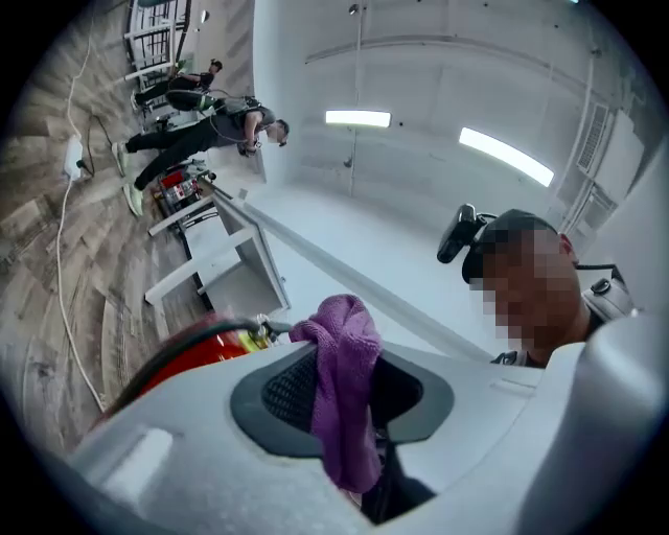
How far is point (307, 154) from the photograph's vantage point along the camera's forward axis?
3133 millimetres

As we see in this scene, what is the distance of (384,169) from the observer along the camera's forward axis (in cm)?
241.6

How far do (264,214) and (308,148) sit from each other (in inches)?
76.01

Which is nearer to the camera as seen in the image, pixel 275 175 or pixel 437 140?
pixel 437 140

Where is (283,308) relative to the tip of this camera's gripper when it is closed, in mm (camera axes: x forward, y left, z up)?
(1327, 516, -370)

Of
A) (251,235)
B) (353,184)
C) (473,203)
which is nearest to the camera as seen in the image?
(251,235)

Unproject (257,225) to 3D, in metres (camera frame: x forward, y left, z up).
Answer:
(0.799, 0.434, 0.216)

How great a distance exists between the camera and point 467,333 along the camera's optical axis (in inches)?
45.81

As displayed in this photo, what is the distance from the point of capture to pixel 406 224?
235.8cm

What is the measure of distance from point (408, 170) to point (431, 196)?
557mm

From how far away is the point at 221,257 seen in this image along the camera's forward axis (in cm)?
191.5

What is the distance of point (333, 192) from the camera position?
3070 millimetres

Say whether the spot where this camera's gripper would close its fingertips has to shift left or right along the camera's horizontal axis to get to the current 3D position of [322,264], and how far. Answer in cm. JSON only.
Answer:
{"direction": "left", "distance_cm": 18.2}

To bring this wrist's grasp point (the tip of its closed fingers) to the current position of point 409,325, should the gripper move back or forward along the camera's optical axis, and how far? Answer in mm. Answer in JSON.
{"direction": "forward", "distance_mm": 1252}

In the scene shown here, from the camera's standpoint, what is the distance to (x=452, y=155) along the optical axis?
5.494ft

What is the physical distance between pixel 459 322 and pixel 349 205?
2369 millimetres

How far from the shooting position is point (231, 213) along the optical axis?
3.023ft

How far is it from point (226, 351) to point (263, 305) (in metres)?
1.52

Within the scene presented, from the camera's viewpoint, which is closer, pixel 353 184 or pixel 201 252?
pixel 201 252

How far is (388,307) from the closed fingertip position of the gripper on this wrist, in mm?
1520

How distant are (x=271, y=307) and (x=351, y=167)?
8.759 ft

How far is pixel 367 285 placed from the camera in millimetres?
1661

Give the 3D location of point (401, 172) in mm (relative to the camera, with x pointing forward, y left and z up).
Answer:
(2273, -1063, 1505)

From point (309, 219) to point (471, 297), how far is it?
2.37 meters

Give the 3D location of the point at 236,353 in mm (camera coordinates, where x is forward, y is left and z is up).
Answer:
(139, 107, -96)

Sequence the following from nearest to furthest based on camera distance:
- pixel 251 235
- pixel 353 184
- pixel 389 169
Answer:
pixel 251 235 < pixel 389 169 < pixel 353 184

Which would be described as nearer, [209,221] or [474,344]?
[474,344]
